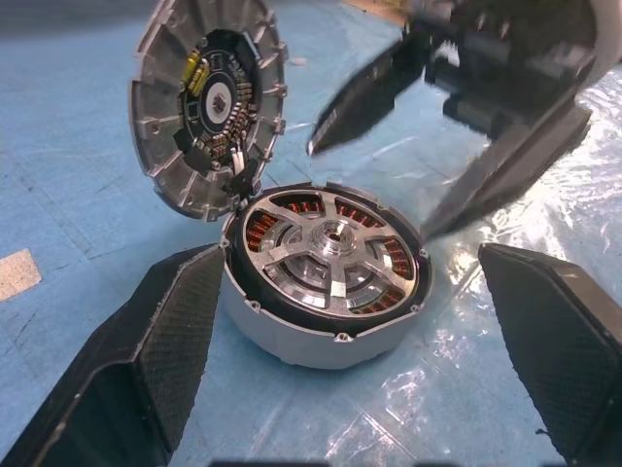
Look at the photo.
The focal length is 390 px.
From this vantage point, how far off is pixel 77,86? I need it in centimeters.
About 29.9 centimeters

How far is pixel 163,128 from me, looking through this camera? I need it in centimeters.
About 12.3 centimeters

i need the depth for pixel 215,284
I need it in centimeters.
About 9.6 centimeters

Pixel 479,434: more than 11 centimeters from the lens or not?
Yes

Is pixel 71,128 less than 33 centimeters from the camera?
Yes

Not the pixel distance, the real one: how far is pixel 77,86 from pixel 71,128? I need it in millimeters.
About 70 millimeters

